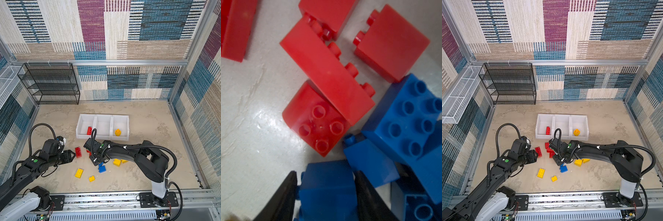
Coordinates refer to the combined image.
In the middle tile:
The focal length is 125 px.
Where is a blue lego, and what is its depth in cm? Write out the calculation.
Position in the image: (327, 191)
Edges: (298, 194), (356, 189)
Size in the image = √((356 − 298)² + (194 − 189)²) = 58 px
Actual size ≈ 3.8 cm
Distance = focal length × actual size / size in the image = 125 × 3.8 / 58 = 8.2 cm
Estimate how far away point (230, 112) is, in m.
0.113
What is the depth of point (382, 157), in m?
0.095
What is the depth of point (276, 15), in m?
0.101
